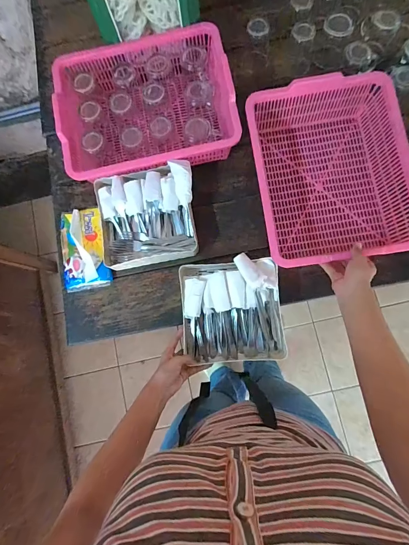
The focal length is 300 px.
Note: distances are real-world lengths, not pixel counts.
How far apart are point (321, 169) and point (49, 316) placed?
1.186 metres

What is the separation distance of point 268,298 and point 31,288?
0.954 meters

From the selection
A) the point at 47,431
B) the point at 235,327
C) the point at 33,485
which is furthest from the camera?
the point at 47,431

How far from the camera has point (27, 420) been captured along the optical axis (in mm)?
1026

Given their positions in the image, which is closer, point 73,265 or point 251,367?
point 73,265

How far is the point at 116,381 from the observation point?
1343mm

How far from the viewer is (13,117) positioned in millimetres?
1407

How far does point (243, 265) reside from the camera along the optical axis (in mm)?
629

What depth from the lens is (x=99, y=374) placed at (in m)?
1.328

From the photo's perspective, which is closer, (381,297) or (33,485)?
(33,485)

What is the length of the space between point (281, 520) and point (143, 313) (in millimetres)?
541

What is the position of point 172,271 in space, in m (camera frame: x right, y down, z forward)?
(-0.074, -0.003, 0.712)

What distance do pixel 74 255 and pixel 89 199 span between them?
0.530ft

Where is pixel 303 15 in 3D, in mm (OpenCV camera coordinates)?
(229, -599, 707)

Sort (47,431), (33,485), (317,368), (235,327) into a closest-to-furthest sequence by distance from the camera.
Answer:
(235,327) → (33,485) → (47,431) → (317,368)

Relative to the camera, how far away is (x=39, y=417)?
1081 millimetres

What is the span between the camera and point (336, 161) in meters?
0.716

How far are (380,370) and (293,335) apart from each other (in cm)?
93.7

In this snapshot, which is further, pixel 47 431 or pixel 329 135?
pixel 47 431

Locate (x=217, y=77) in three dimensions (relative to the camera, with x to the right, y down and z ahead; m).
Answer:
(0.031, -0.448, 0.699)

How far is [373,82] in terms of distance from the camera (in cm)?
64.5

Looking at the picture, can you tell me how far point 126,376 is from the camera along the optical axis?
135.6 centimetres

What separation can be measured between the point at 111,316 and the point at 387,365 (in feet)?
1.795
